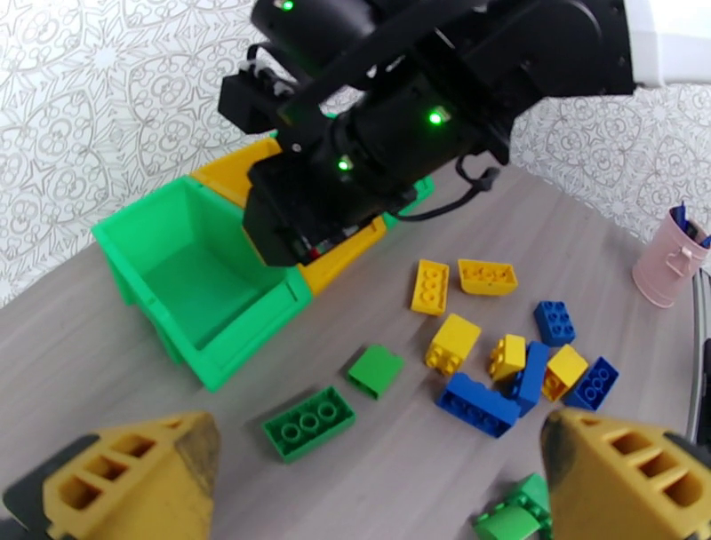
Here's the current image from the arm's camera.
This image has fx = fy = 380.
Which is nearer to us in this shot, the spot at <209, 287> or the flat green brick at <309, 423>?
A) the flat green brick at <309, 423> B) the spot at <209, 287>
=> A)
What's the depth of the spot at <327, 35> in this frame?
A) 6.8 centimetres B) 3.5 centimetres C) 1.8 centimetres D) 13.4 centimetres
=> D)
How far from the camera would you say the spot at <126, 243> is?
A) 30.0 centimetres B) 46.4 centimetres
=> A)
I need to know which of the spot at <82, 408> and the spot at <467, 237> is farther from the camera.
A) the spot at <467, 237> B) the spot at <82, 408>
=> A)
